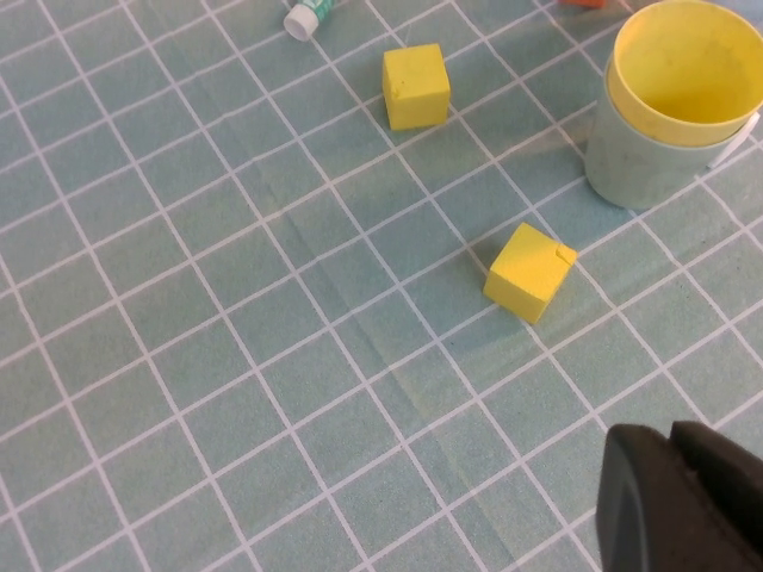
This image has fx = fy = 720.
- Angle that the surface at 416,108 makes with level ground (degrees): 87
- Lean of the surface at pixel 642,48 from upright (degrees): 12
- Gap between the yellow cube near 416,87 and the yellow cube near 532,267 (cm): 9.4
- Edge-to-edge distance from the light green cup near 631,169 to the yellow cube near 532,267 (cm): 4.9
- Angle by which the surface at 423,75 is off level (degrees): 3
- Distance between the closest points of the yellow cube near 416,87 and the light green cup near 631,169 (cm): 8.2
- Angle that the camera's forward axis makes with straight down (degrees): 22
